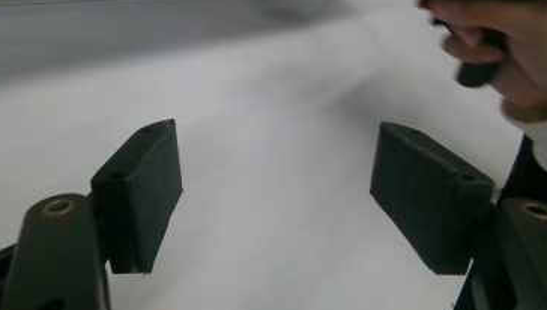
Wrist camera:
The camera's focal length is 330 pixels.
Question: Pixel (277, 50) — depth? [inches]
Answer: 10.5

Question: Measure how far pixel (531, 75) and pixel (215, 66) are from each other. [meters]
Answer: 0.212

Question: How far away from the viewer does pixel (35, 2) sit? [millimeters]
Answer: 167

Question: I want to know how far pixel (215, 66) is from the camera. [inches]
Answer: 8.6

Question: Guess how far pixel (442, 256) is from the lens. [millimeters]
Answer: 83

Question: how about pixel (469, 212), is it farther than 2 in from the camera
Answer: yes

